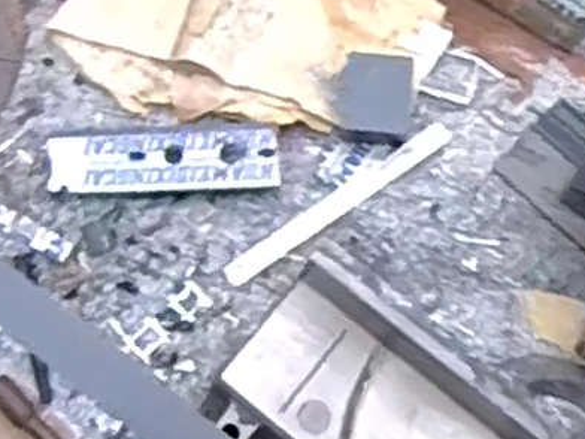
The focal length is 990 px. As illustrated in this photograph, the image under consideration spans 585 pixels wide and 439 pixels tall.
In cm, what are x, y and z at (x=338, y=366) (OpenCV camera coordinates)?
(3.5, 11.4, 77.4)

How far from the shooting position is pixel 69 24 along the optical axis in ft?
3.101

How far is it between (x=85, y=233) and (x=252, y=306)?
0.163m

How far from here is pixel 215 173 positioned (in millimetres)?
873

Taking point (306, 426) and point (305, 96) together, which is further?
point (305, 96)

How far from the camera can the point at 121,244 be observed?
873 millimetres

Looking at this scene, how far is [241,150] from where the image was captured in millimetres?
870

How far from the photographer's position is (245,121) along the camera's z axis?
0.885 m

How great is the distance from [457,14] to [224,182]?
0.277m

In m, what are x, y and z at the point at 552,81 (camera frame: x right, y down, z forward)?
(0.242, -0.128, 0.938)

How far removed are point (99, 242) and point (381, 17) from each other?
0.339 meters

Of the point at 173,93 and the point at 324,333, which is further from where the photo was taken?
the point at 173,93

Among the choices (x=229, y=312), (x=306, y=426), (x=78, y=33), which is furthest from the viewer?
(x=78, y=33)

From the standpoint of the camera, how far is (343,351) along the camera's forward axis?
0.778 meters

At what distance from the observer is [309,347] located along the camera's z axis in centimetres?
77.6

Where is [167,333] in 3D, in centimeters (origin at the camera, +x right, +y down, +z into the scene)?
(-10.7, 9.8, 84.4)

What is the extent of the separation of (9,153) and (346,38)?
0.331m

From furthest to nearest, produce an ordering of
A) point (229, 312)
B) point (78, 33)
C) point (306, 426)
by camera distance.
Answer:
point (78, 33)
point (229, 312)
point (306, 426)

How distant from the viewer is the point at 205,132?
88.9 cm

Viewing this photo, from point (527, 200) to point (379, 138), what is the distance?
143 millimetres

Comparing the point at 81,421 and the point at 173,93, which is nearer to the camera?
the point at 81,421

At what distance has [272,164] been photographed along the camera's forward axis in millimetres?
876

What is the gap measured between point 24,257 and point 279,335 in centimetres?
24.4
